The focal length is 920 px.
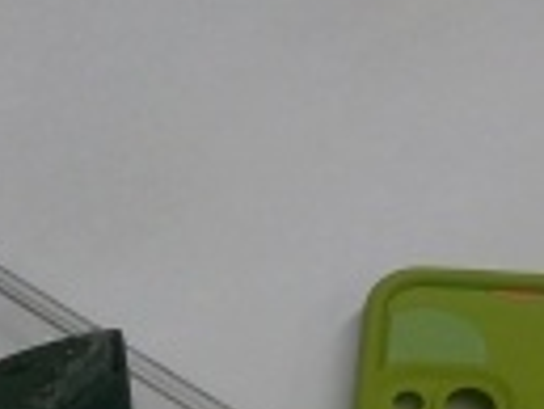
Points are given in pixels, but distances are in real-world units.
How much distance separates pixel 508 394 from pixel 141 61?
0.671 ft

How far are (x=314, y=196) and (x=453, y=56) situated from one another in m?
0.101

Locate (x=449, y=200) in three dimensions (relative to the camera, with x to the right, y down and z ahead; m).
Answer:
(0.057, -0.002, 0.293)

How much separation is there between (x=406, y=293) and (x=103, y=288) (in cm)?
8.4

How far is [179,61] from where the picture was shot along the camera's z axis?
0.363m

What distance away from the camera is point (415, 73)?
0.350 m

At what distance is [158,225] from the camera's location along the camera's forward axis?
0.953ft

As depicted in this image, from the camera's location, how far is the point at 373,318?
23.8 cm

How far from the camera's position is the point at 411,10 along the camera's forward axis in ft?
1.271

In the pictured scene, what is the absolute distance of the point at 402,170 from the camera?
306 millimetres

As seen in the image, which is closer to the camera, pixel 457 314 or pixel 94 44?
pixel 457 314

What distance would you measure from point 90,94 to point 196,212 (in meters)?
0.076

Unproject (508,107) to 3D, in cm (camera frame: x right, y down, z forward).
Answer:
(8.6, -3.6, 33.2)

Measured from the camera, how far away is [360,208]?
0.291 m

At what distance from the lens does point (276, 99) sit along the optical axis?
34.1cm

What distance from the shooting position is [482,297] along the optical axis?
9.56 inches

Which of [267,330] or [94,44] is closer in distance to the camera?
[267,330]

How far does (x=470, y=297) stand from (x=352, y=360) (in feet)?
0.118

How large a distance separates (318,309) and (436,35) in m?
0.157

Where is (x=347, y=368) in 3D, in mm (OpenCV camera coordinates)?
(20, 43, 241)
